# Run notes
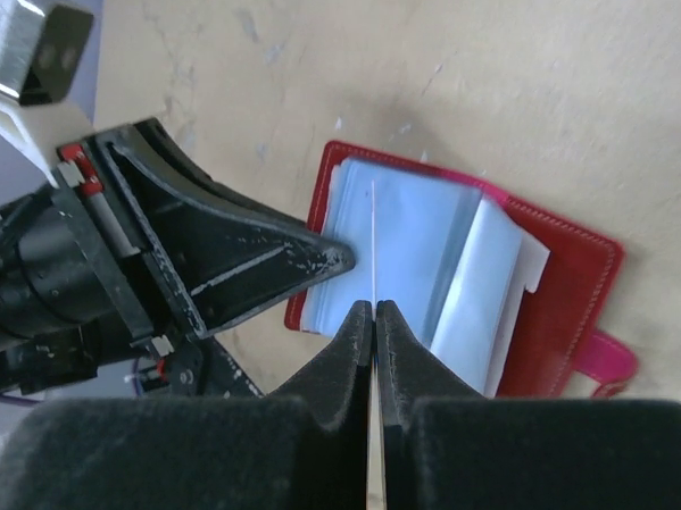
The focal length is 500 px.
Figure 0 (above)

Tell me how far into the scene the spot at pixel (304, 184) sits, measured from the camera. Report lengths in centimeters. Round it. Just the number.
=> 34
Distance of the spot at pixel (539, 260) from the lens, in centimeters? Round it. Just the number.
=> 22
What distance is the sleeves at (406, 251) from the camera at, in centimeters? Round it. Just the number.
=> 24
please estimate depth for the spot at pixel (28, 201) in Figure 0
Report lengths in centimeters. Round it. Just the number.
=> 23
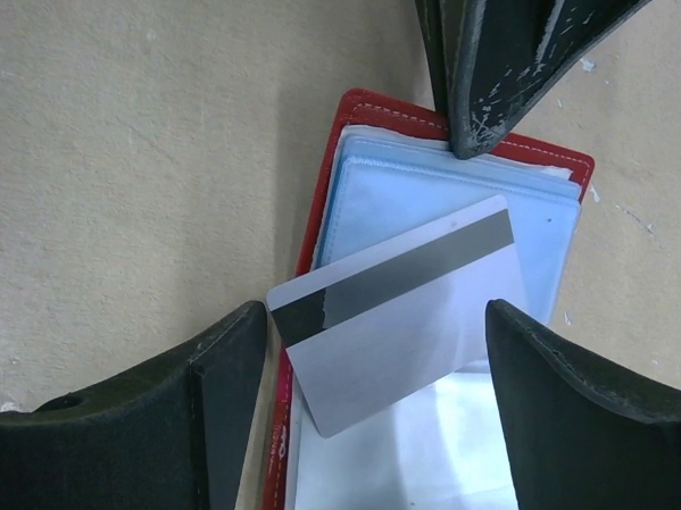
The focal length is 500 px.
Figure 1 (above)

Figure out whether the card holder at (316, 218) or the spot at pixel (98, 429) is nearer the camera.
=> spot at pixel (98, 429)
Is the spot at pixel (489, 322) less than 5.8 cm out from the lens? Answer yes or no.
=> no
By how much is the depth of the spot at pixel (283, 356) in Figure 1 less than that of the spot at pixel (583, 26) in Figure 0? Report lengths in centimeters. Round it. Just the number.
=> 5
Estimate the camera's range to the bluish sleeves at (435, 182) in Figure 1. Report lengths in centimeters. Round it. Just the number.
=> 15
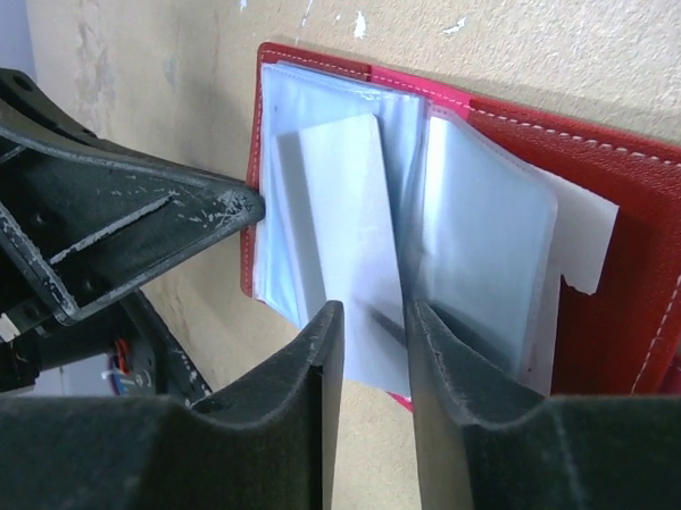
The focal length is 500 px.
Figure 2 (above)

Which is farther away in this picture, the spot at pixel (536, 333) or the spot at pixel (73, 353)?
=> spot at pixel (73, 353)
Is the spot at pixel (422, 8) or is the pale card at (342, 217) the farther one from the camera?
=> pale card at (342, 217)
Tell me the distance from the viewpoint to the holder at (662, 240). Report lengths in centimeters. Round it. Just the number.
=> 9
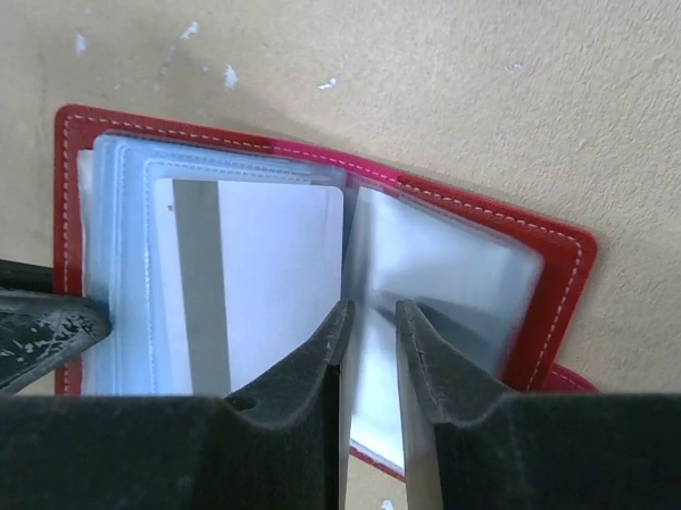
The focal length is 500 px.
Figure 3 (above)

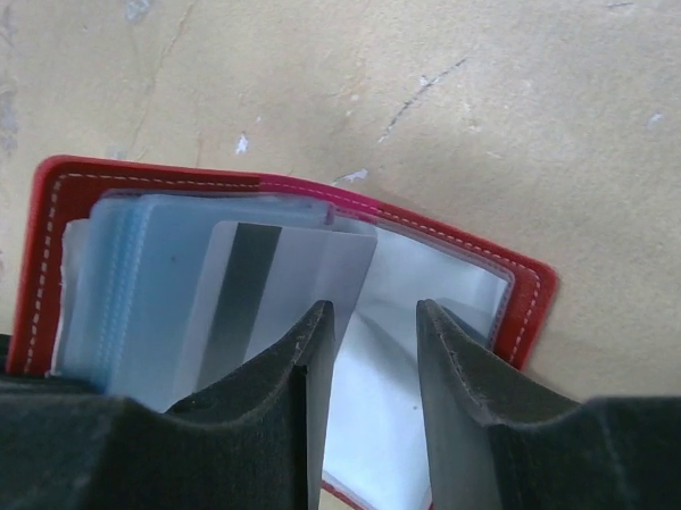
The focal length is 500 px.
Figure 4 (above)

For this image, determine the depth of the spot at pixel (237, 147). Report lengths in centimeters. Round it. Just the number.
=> 20
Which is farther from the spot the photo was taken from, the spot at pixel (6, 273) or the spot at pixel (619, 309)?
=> spot at pixel (6, 273)
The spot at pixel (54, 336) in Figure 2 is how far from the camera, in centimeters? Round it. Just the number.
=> 38
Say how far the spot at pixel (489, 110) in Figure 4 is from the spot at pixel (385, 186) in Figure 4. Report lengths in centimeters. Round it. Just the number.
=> 4
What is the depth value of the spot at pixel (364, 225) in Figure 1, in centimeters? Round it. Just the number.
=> 15
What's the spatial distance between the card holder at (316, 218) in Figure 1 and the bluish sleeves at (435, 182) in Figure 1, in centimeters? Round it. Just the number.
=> 4
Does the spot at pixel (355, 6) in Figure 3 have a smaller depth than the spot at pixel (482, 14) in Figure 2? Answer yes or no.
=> no
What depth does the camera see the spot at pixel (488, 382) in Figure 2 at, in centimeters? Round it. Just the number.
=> 8
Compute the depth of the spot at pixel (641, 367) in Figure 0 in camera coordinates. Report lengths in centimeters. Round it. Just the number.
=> 20
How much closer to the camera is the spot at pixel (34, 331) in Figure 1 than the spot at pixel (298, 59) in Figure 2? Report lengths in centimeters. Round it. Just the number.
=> 3
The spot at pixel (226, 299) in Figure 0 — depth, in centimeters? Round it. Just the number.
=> 24
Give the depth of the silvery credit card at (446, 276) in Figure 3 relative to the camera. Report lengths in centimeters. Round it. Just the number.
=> 14
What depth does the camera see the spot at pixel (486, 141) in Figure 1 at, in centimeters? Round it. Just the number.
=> 15
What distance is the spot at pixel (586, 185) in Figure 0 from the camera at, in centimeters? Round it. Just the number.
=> 21
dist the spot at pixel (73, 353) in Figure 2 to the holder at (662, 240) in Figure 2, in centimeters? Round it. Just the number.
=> 41
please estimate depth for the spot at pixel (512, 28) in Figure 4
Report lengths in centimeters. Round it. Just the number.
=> 13
